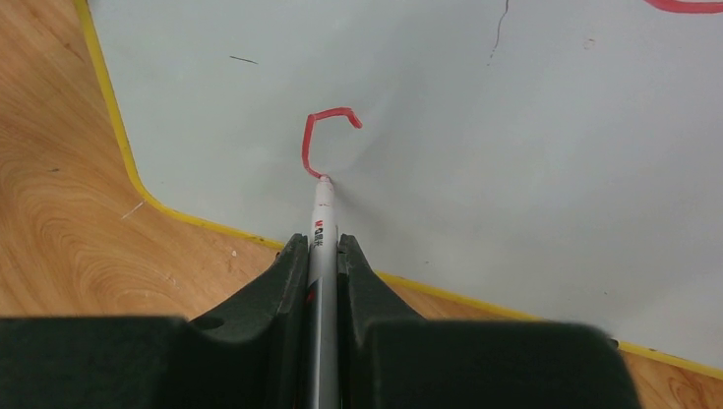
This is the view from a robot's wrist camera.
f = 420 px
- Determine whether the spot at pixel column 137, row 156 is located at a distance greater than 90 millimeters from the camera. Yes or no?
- yes
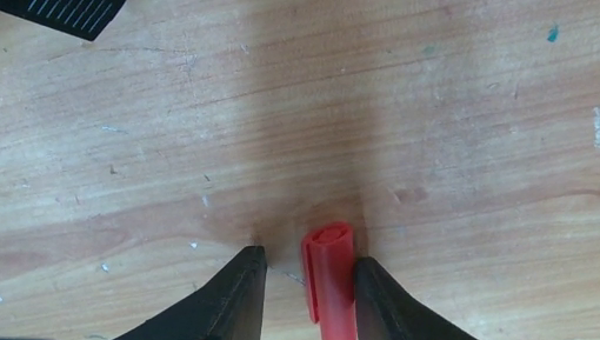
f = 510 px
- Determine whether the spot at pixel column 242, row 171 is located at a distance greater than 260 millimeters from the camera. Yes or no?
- no
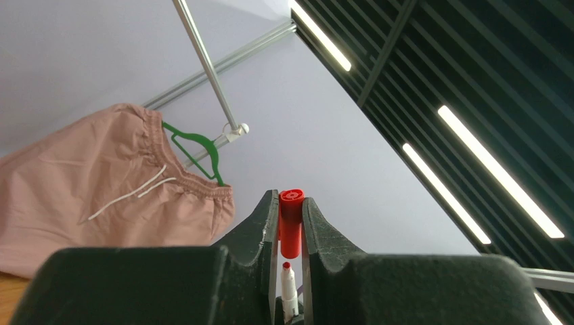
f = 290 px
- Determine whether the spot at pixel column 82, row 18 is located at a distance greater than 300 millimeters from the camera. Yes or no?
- yes
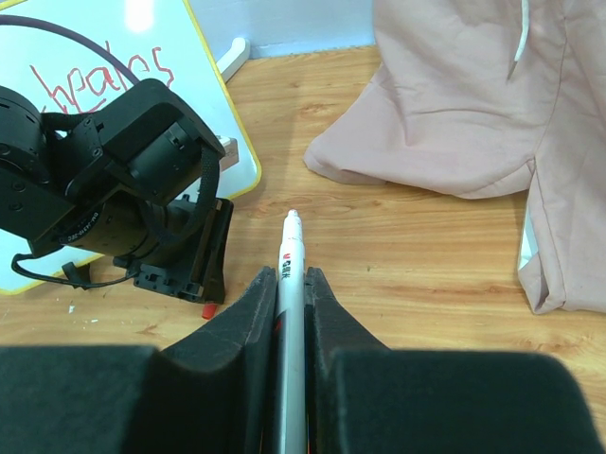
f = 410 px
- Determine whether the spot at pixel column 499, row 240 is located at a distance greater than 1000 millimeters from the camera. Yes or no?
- no
